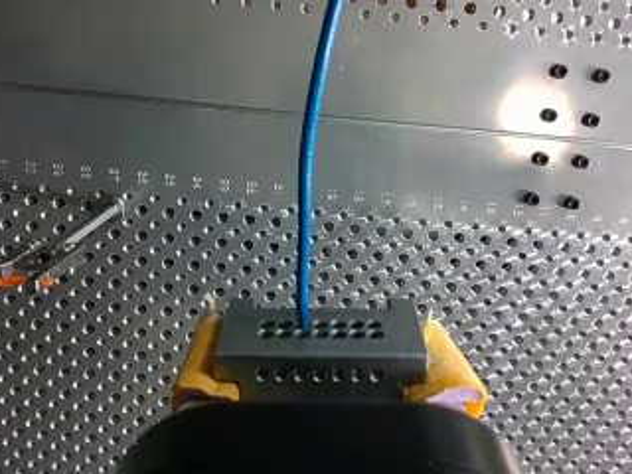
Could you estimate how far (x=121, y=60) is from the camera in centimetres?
41.3

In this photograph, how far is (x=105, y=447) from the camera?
0.499 metres

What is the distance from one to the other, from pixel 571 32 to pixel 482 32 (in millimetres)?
61

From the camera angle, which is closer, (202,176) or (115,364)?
(202,176)

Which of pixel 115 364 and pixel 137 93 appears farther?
pixel 115 364

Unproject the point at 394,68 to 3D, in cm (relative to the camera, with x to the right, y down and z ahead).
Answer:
(5.4, -11.7, 41.7)

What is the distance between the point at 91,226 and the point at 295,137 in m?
0.152

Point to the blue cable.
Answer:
(309, 178)

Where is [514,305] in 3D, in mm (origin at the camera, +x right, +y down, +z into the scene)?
(157, 54, 470)

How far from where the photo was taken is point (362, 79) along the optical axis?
0.419 m

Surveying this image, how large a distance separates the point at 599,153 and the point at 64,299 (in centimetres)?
41.7

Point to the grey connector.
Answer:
(320,346)

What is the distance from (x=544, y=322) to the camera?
0.474 m

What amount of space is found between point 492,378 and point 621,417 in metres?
0.118

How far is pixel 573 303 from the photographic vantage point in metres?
0.468

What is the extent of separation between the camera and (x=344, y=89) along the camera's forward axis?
421 mm

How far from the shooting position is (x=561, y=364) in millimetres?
486

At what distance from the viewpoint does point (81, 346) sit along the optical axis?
47.1 centimetres

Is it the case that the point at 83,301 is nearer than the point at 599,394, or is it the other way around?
the point at 83,301
